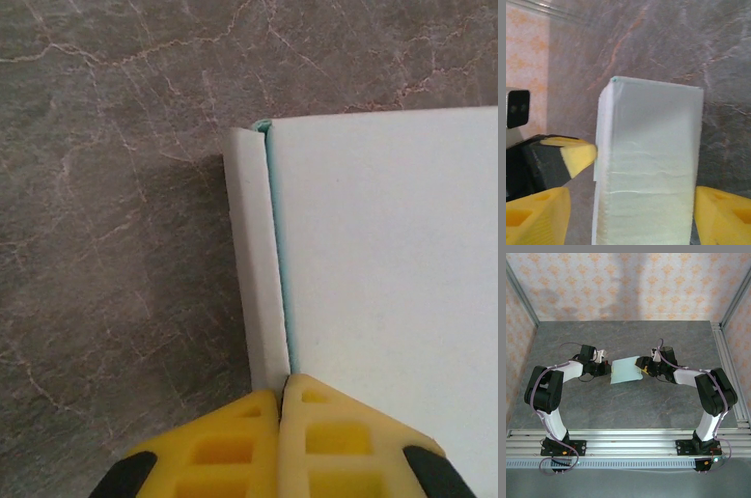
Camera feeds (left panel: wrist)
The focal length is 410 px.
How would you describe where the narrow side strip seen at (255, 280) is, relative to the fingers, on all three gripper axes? Go 0.7 centimeters to the left, 1.4 centimeters up and 3.0 centimeters forward.
